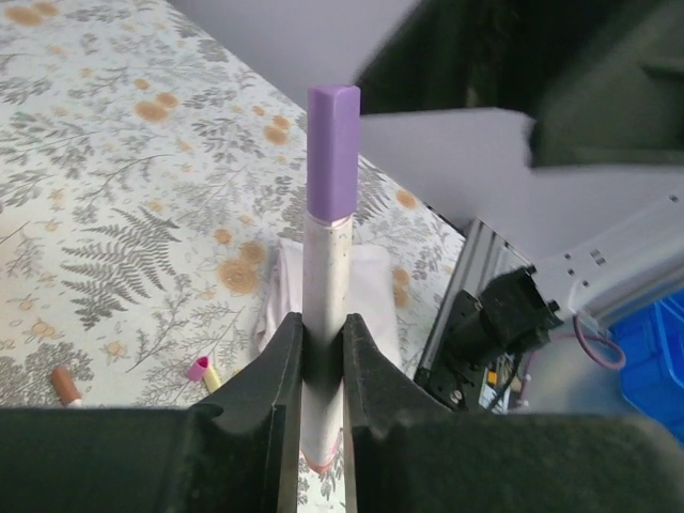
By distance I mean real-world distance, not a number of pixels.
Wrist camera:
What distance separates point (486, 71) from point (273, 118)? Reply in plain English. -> The direct distance between point (486, 71) and point (273, 118) works out to 59.0 cm.
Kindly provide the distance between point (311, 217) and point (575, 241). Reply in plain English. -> As the crow flies, point (311, 217) to point (575, 241) is 80.9 cm.
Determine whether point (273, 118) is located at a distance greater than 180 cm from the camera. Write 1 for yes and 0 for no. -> 0
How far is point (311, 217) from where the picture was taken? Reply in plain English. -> In camera coordinates, point (311, 217) has a depth of 11.3 cm.
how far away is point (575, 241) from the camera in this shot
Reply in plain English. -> Judging by eye, point (575, 241) is 80.8 cm from the camera.
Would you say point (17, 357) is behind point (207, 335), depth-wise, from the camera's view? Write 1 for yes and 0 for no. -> 0
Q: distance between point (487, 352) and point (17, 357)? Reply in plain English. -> Point (487, 352) and point (17, 357) sit about 48.6 cm from each other.
